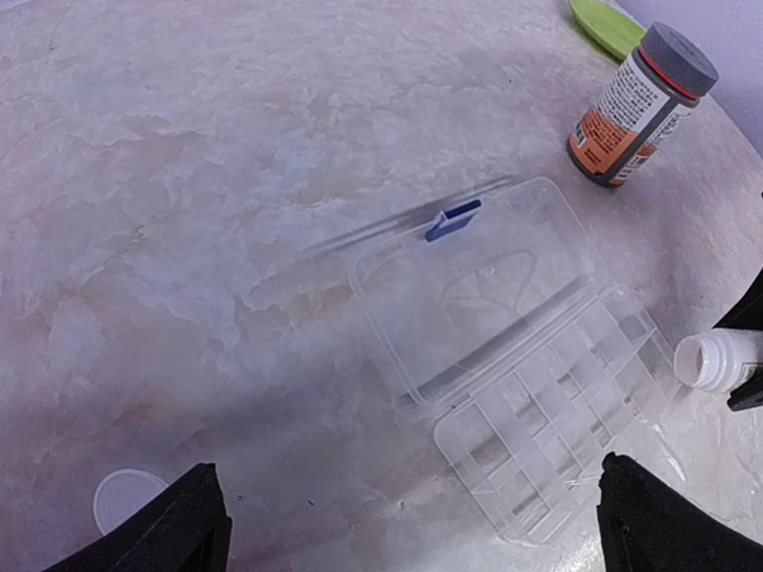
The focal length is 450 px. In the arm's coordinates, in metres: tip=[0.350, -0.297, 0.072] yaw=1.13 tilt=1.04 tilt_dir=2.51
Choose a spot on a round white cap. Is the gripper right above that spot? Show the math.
Round white cap: at (127, 499)
Going straight down, the gripper lands at: (358, 500)
Gap right in the image ≈ -0.083 m
Gap up in the image ≈ -0.009 m
Image right, in the arm's axes = (cos(yaw), sin(yaw)) = (cos(1.13), sin(1.13)) = (0.427, 0.904)
Image up, in the arm's axes = (-sin(yaw), cos(yaw)) = (-0.904, 0.427)
Move = gap right · image right + gap up · image up = -0.083 · (0.427, 0.904) + (-0.009) · (-0.904, 0.427) = (-0.027, -0.079) m
New position = tip + move = (0.350, -0.297) + (-0.027, -0.079) = (0.323, -0.376) m
Length of the move = √((-0.027)² + (-0.079)²) = 0.083 m
Lined up (within 0.02 m)? 0.083 ≥ 0.02, so no
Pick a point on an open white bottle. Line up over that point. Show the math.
Open white bottle: at (715, 357)
Going straight down, the gripper lands at: (358, 500)
Gap right in the image ≈ 0.156 m
Gap up in the image ≈ 0.047 m
Image right, in the arm's axes = (cos(yaw), sin(yaw)) = (cos(1.13), sin(1.13)) = (0.427, 0.904)
Image up, in the arm's axes = (-sin(yaw), cos(yaw)) = (-0.904, 0.427)
Move = gap right · image right + gap up · image up = 0.156 · (0.427, 0.904) + 0.047 · (-0.904, 0.427) = (0.024, 0.161) m
New position = tip + move = (0.350, -0.297) + (0.024, 0.161) = (0.374, -0.136) m
Length of the move = √(0.024² + 0.161²) = 0.163 m
Already lined up (within 0.02 m)? 0.163 ≥ 0.02, so no
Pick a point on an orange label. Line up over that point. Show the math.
Orange label: at (637, 105)
Going straight down, the gripper lands at: (358, 500)
Gap right in the image ≈ 0.142 m
Gap up in the image ≈ 0.192 m
Image right, in the arm's axes = (cos(yaw), sin(yaw)) = (cos(1.13), sin(1.13)) = (0.427, 0.904)
Image up, in the arm's axes = (-sin(yaw), cos(yaw)) = (-0.904, 0.427)
Move = gap right · image right + gap up · image up = 0.142 · (0.427, 0.904) + 0.192 · (-0.904, 0.427) = (-0.113, 0.210) m
New position = tip + move = (0.350, -0.297) + (-0.113, 0.210) = (0.237, -0.087) m
Length of the move = √((-0.113)² + 0.210²) = 0.238 m
Already lined up (within 0.02 m)? 0.238 ≥ 0.02, so no
